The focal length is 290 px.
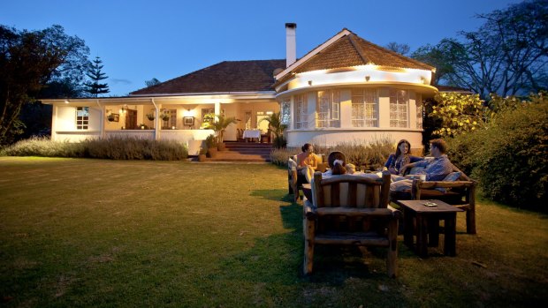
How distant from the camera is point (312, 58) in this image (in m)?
14.0

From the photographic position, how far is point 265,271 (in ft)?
9.75

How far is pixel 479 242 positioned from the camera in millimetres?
3908

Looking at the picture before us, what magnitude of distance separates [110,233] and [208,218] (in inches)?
56.3

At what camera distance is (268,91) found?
1706 centimetres

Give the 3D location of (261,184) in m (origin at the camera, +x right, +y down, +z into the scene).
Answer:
(-0.38, 0.88, 8.57)

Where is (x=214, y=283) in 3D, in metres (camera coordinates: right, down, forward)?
(-0.55, 1.20, 2.69)

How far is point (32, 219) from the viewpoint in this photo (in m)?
4.73

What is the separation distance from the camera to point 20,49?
19.7 m

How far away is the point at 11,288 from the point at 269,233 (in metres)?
2.76

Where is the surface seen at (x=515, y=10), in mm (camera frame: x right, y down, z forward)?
(21934, -13072, 26422)

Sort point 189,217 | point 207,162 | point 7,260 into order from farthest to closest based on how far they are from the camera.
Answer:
point 207,162, point 189,217, point 7,260

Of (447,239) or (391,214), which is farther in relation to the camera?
(447,239)

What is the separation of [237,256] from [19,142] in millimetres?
22691

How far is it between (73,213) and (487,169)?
8699 mm

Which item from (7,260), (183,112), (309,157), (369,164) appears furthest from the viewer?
(183,112)

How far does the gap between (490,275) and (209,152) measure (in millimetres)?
14106

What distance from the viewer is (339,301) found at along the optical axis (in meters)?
2.41

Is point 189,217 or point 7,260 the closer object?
point 7,260

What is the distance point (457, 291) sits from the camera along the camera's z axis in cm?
260

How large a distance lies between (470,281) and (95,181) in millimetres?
9241

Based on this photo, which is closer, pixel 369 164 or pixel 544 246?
pixel 544 246

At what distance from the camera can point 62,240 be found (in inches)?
150
